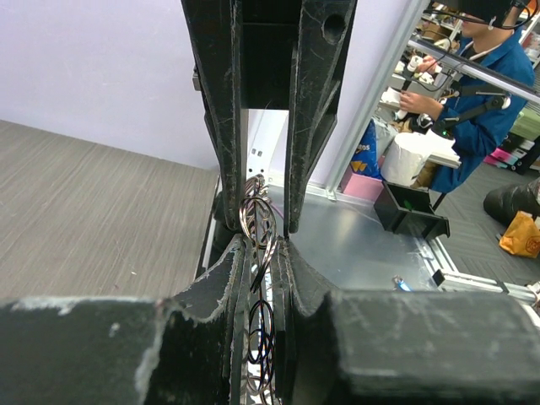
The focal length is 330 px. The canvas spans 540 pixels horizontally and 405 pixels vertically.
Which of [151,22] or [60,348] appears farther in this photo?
[151,22]

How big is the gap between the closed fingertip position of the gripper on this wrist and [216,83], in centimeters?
7.1

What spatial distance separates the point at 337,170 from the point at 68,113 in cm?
65.9

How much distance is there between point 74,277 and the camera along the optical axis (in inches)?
19.36

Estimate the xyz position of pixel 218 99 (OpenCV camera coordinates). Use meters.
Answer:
(-0.020, -0.040, 0.126)

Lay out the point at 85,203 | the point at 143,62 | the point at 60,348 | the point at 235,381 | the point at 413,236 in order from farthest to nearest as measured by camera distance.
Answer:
the point at 413,236 → the point at 143,62 → the point at 85,203 → the point at 235,381 → the point at 60,348

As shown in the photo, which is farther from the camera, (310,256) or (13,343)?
(310,256)

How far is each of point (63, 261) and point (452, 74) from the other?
952mm

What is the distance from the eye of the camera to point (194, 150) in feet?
2.692

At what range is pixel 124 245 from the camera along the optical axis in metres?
0.567

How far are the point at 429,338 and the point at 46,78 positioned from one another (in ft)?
2.935

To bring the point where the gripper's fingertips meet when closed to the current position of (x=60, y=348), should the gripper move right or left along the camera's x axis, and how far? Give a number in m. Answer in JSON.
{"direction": "left", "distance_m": 0.016}

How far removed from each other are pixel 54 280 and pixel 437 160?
1.307 metres

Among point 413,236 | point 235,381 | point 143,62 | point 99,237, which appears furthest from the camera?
point 413,236

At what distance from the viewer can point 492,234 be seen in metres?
2.727

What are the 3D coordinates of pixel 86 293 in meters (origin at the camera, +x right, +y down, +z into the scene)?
(-0.268, 0.130, 0.478)

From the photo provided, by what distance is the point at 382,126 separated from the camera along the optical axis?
840 mm

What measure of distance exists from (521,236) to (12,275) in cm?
314.6

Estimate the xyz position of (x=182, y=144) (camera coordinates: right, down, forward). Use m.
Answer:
(-0.215, -0.146, 0.809)

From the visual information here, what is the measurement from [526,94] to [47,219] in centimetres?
102.0

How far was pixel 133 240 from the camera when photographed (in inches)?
22.88

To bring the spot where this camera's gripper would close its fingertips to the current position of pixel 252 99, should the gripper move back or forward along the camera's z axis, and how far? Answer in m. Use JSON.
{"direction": "forward", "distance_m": 0.028}

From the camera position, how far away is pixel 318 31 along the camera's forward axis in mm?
118

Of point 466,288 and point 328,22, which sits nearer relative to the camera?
point 328,22

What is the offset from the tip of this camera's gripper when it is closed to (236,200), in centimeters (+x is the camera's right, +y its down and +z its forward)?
(-1.0, -2.0, -1.5)

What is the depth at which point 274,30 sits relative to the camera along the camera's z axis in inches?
5.72

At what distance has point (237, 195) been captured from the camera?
13.4 centimetres
